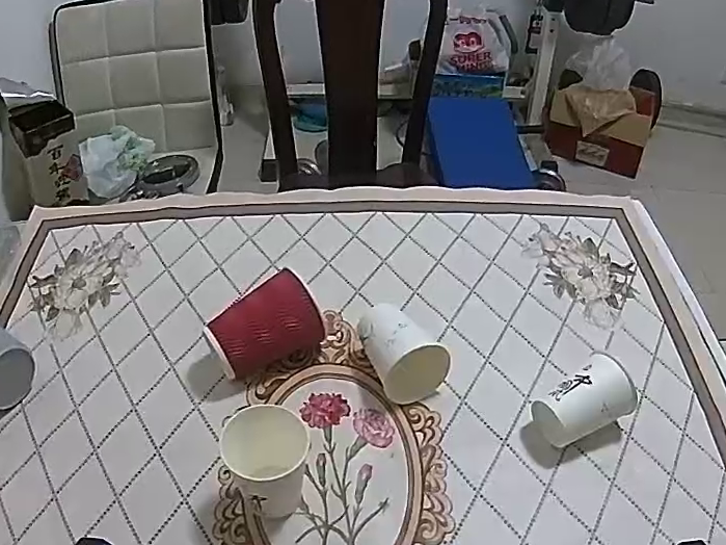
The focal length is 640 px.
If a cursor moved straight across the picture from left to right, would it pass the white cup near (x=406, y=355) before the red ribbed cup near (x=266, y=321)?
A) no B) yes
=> A)
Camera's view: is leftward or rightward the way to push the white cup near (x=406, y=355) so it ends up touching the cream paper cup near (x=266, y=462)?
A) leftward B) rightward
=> A)
